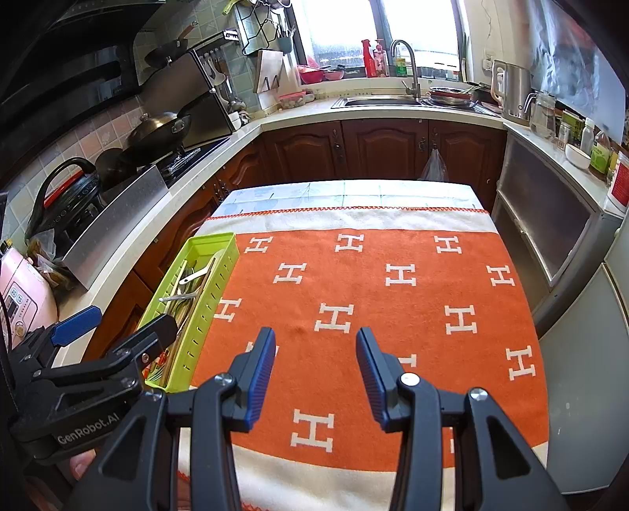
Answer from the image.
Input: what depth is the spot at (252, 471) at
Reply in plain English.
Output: The spot at (252, 471) has a depth from the camera of 19.1 centimeters.
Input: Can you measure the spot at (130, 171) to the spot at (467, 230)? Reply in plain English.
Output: The spot at (130, 171) and the spot at (467, 230) sit about 119.0 centimeters from each other.
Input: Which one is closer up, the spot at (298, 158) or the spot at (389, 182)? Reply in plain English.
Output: Of the spot at (298, 158) and the spot at (389, 182), nearest the camera position is the spot at (389, 182).
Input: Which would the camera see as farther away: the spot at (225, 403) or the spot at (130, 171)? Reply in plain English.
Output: Looking at the spot at (225, 403) and the spot at (130, 171), the one further back is the spot at (130, 171).
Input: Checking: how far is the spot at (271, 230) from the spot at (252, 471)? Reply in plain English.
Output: Going straight from the spot at (271, 230) to the spot at (252, 471) covers 41.8 centimeters.
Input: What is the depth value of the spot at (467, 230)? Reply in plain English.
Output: The distance between the lens and the spot at (467, 230) is 38.3 centimeters.
